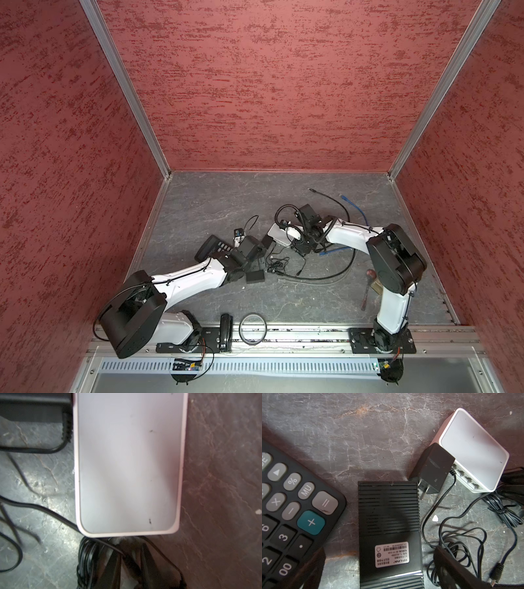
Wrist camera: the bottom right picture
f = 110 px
Q1. the calculator located at (266, 511) or the black switch located at (390, 528) closer to fingers
A1. the black switch

Q2. How far sideways, vertically and forward or back is the black power adapter located at (433, 469) from the tool tip? Give it in centimetres. Roughly is fine.
A2. right by 7 cm, up by 5 cm, forward by 7 cm

Q3. Compute the distance along the gripper's forward axis from the finger tips to the small barrel plug located at (495, 573). Give it in centimetres. Roughly is fine.
A3. 3 cm

Q4. Left of the end effector or right of it, where's the white switch located at (475, 450)?
A4. right

Q5. Relative to my fingertips, how far to the side is the small barrel plug located at (495, 573)? Give it in centimetres. Roughly is fine.
A5. right by 17 cm

Q6. How deep is the white switch located at (475, 450) relative to the fingertips, in the gripper's pointing direction? Give it in centimetres. Roughly is fine.
A6. 9 cm

